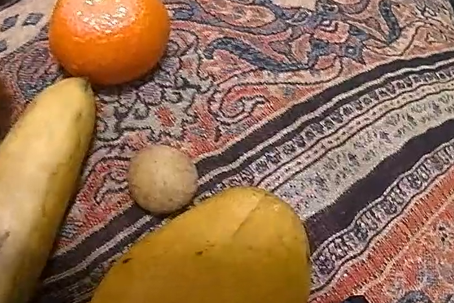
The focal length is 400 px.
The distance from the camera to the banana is 10.8cm.
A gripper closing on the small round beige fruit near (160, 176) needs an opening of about 2.2cm.
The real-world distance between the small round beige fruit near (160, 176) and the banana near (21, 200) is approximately 4.3cm.
